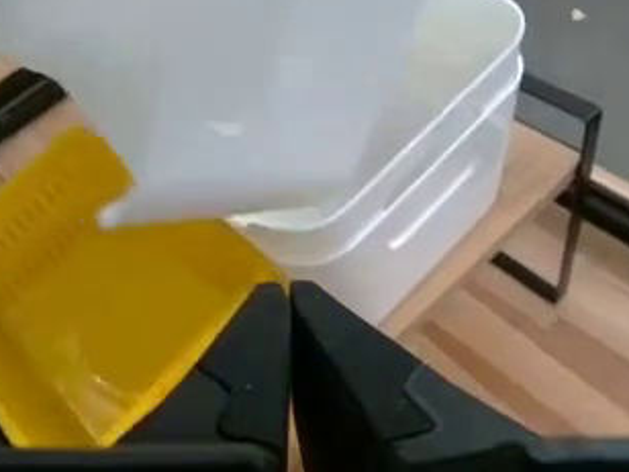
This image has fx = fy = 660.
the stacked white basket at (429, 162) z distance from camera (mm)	261
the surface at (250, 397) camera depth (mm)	68
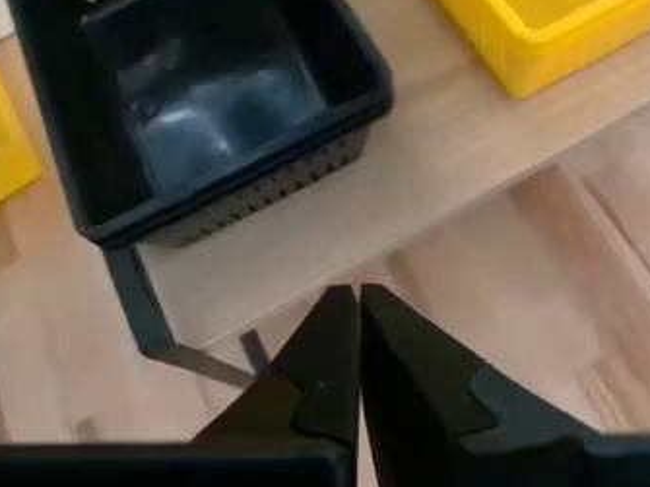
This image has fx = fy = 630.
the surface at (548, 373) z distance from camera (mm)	371
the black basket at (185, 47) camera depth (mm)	280
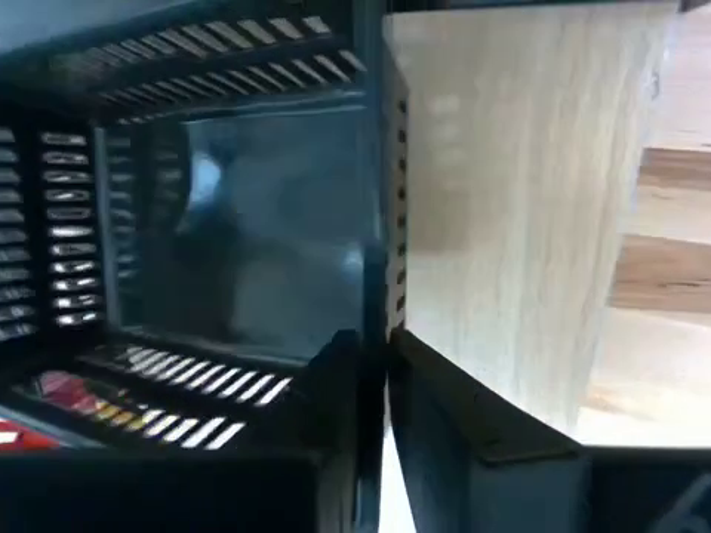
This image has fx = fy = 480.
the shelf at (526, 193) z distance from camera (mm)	273
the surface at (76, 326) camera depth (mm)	213
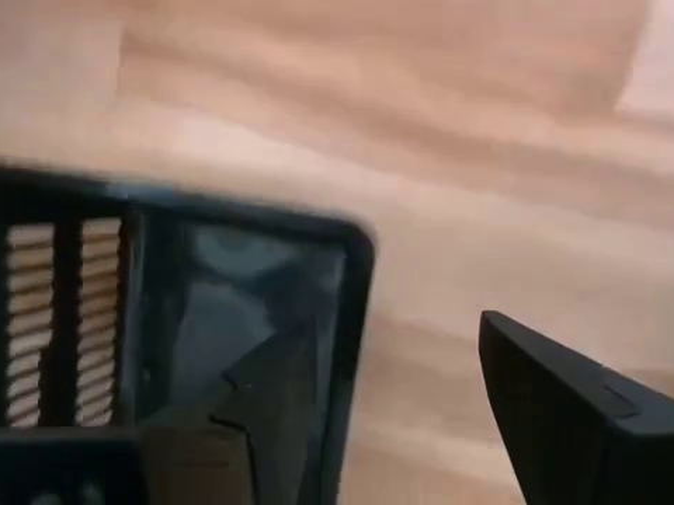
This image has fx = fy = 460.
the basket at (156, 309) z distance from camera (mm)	184
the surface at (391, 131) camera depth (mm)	151
